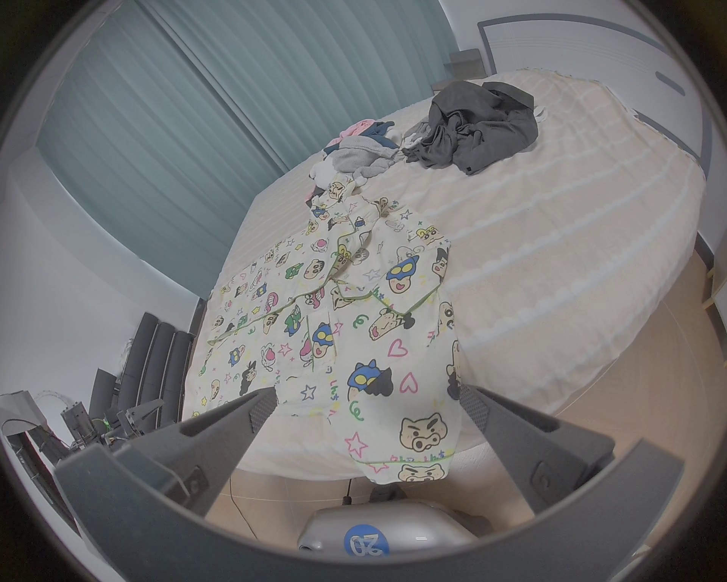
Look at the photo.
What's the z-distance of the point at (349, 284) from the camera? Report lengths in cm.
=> About 30.4 cm
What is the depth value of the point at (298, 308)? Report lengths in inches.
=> About 12.9 in
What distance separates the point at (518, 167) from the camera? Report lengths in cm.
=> About 28.1 cm
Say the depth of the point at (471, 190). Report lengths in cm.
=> About 31.0 cm
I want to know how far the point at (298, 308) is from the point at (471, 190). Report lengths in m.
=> About 0.378 m
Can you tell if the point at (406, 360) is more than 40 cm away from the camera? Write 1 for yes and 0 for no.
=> 0
